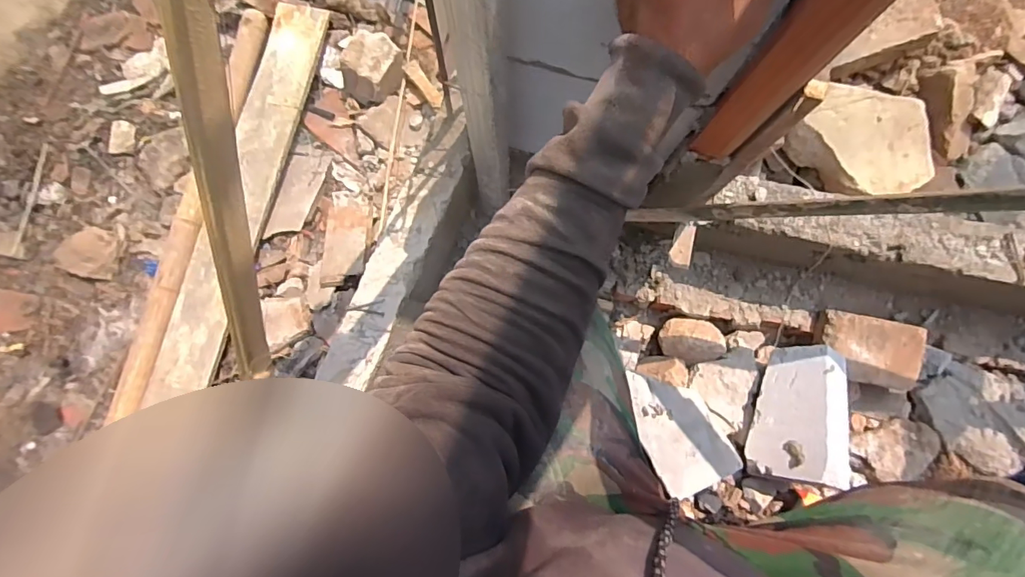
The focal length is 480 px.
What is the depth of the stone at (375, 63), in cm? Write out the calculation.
Opposite edges: (366, 30), (366, 105)
Actual size ≈ 16.4 cm
Size in pixels = 105 - 30 = 75 px
Distance = focal length * actual size / size in pixels = 480 * 16.4 / 75 = 105.0 cm
